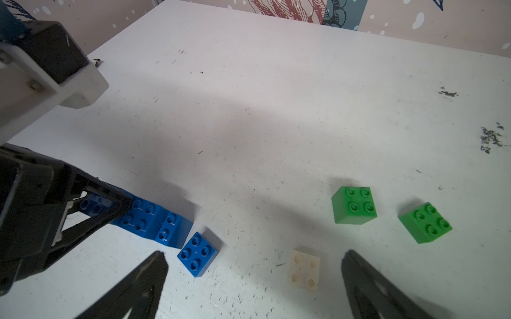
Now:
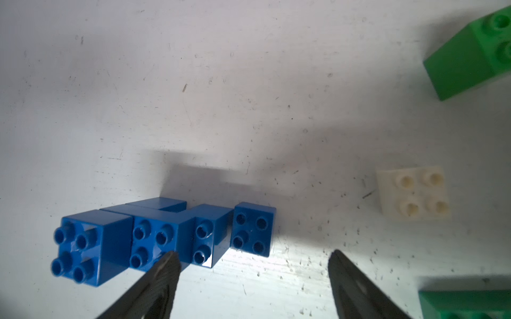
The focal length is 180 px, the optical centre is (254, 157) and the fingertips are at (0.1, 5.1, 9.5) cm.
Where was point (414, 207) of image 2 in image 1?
[296, 277]
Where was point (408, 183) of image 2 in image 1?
[297, 260]
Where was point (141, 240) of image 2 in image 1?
[135, 209]
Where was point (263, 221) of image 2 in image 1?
[206, 250]
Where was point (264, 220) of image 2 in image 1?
[207, 250]
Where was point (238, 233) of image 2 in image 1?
[187, 248]
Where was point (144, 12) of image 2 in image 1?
[199, 104]
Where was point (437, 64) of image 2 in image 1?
[334, 201]
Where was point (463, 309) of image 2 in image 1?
out of view
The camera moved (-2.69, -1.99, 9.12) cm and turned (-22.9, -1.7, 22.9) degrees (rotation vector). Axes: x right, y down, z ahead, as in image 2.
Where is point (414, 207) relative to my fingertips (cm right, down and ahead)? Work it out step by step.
Same point in image 1: (296, 277)
Lens distortion: small
Without the rotation = (296, 277) rotated by (22.9, 1.7, -22.9) degrees = (320, 171)
Parallax in x = 320 - 414 = -94 px
Pixels from centre = 320 - 254 = 66 px
Depth = (focal length * move right - pixels from centre * move ahead) / parallax = (180 * (-2.69) - 66 * 9.12) / (-94) = (-484.2 - 601.92) / (-94) = -1086.12 / (-94) = 11.6 cm
Right of the camera: about 10.4 cm
Down from the camera: about 3.0 cm
From the fingertips = (right, down, depth) - fingertips = (10.4, 3.0, 11.6) - (0.1, 5.1, 9.5) = (10.3, -2.1, 2.1) cm
Between the fingers? no
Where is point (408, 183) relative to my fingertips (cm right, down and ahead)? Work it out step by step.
Same point in image 1: (297, 260)
Lens distortion: small
Without the rotation = (297, 260) rotated by (22.9, 1.7, -22.9) degrees = (317, 159)
Parallax in x = 317 - 408 = -91 px
Pixels from centre = 317 - 254 = 63 px
Depth = (focal length * move right - pixels from centre * move ahead) / parallax = (180 * (-2.69) - 63 * 9.12) / (-91) = (-484.2 - 574.56) / (-91) = -1058.76 / (-91) = 11.6 cm
Right of the camera = (x - centre x) * depth / focal length = (408 - 254) * 11.6 / 180 = 9.9 cm
Down from the camera = (y - centre y) * depth / focal length = (183 - 157) * 11.6 / 180 = 1.7 cm
From the fingertips = (right, down, depth) - fingertips = (9.9, 1.7, 11.6) - (0.1, 5.1, 9.5) = (9.8, -3.4, 2.1) cm
Between the fingers? no
